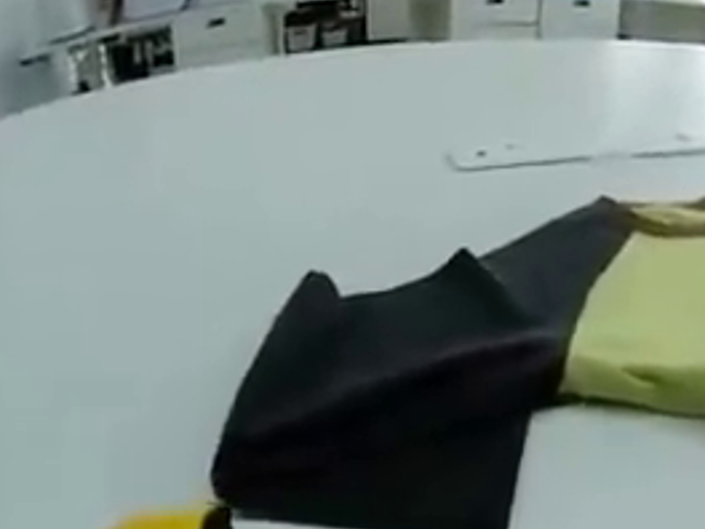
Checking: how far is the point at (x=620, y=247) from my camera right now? 35.7 centimeters
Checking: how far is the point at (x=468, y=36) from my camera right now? 227.2 centimeters
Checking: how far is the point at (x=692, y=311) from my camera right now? 28.7 centimeters
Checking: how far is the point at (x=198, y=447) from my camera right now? 26.5 centimeters
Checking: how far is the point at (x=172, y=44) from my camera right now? 218.5 centimeters
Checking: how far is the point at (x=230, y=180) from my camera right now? 53.8 centimeters
